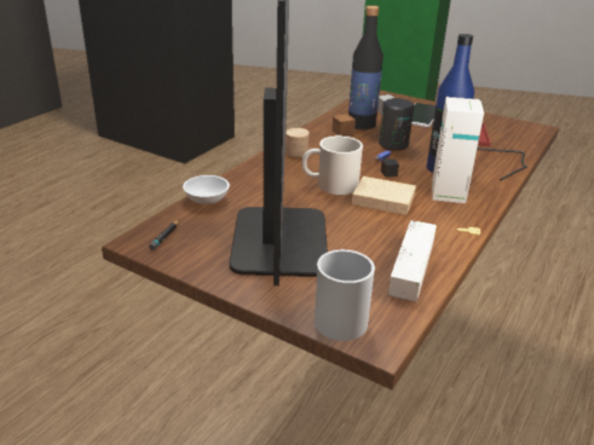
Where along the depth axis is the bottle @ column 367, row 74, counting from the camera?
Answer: 1.50 metres
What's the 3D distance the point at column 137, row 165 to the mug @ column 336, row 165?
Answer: 1.86 metres
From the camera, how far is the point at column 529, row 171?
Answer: 1.39 metres
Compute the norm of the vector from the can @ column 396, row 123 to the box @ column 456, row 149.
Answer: 0.26 metres
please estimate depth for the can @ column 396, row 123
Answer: 1.43 metres
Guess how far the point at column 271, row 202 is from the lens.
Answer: 1.03 metres
